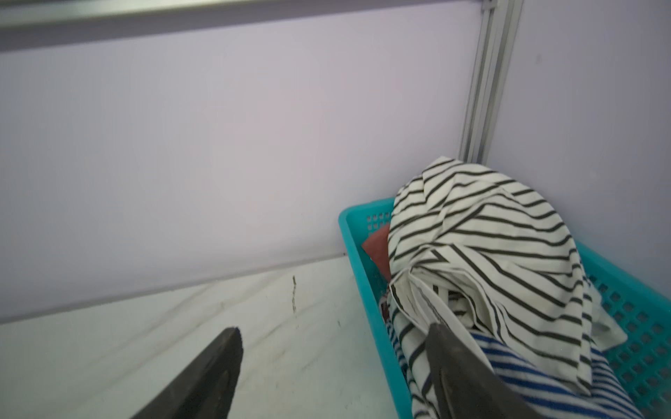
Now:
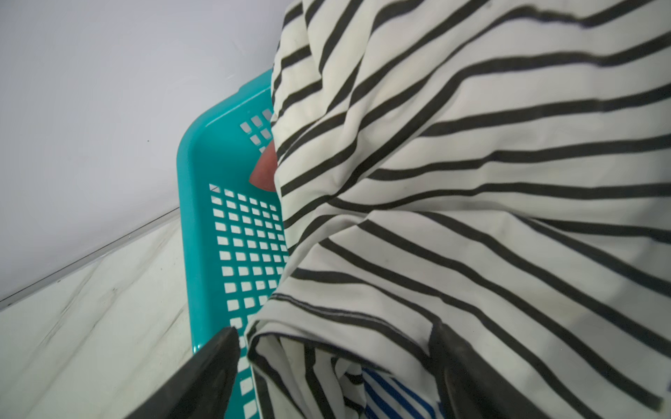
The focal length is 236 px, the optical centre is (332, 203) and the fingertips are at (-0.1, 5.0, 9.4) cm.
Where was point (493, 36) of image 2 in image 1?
[492, 198]
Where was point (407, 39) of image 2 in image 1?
[464, 193]
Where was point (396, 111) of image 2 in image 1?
[458, 215]
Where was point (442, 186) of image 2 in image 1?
[479, 245]
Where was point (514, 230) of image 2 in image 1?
[512, 267]
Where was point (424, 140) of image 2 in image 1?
[472, 221]
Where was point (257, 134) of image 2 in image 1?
[371, 224]
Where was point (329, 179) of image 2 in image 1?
[427, 236]
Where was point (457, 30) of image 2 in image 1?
[481, 194]
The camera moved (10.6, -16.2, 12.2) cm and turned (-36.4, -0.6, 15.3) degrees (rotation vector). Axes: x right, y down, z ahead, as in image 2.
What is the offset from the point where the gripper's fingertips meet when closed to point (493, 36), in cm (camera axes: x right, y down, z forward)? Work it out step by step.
Match in image 1: (492, 198)
Lens distortion: small, but non-square pixels can throw off triangulation
Depth: about 8.8 cm
Right of the camera: about 6.1 cm
Down from the camera: about -5.9 cm
From the fingertips = (right, down, depth) - fingertips = (6.1, -5.9, 8.8) - (-0.1, 5.0, 9.4) = (6.2, -10.9, -0.6) cm
Between the fingers? no
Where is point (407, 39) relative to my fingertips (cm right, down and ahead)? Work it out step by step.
Match in image 1: (464, 193)
Lens distortion: small, but non-square pixels can throw off triangulation
Depth: about 9.5 cm
Right of the camera: about 3.0 cm
Down from the camera: about -6.2 cm
From the fingertips = (right, down, depth) - fingertips = (3.0, -6.2, 9.5) - (-0.1, 5.0, 9.4) = (3.1, -11.2, 0.1) cm
Between the fingers? no
